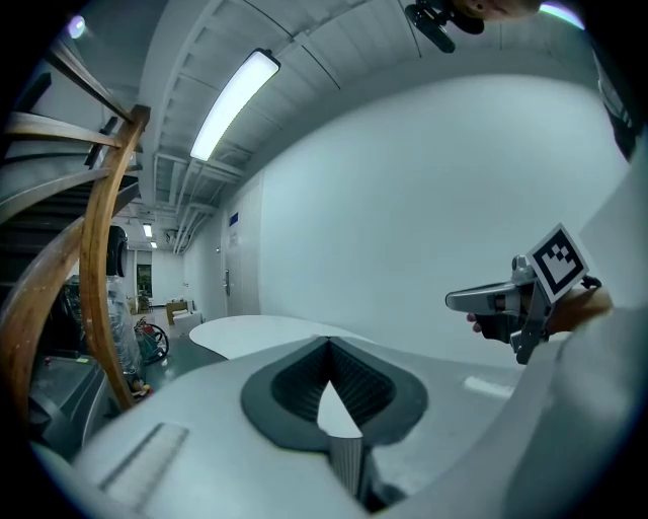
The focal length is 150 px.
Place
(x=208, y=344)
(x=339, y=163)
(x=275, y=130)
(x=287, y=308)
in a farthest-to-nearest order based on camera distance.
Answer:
(x=275, y=130), (x=287, y=308), (x=339, y=163), (x=208, y=344)

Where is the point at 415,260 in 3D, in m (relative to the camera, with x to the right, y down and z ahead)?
(0.387, -0.005, 0.597)

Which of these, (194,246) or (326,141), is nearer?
(326,141)

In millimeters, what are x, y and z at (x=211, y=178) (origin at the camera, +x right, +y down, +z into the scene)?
(-1591, -1150, 1684)

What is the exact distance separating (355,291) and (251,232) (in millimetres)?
1154

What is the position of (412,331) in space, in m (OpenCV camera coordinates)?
(0.388, 0.315, 0.588)

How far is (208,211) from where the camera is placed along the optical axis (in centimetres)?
214.4

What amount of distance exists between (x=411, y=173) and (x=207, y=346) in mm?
1221

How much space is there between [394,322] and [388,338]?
0.08 m

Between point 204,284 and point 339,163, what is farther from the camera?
point 204,284

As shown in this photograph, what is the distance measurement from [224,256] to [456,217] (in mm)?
2316

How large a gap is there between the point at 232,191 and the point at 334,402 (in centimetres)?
236.1

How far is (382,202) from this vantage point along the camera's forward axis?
68.3 centimetres

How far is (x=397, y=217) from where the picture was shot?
0.64m

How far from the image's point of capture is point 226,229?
182.9 cm

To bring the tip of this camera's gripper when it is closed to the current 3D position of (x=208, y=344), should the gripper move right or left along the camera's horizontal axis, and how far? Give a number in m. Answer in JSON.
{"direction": "left", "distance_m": 0.549}

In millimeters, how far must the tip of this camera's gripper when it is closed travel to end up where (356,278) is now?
667

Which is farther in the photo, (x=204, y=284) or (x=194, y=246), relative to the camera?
(x=194, y=246)

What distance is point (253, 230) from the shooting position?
1356mm

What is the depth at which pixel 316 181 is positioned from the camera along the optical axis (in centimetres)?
92.2

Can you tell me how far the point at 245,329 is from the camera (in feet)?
2.54

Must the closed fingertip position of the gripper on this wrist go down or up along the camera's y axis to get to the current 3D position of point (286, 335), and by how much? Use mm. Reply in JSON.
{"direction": "down", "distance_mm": 327}

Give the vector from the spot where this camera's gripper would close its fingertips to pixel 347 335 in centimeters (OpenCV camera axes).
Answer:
(10.3, 30.8, 59.0)

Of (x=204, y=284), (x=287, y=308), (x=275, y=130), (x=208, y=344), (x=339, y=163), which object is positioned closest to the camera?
(x=208, y=344)

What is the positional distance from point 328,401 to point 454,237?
71.0 centimetres

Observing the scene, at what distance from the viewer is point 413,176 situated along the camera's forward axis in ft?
1.94

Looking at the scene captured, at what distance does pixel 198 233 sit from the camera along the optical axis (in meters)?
3.01
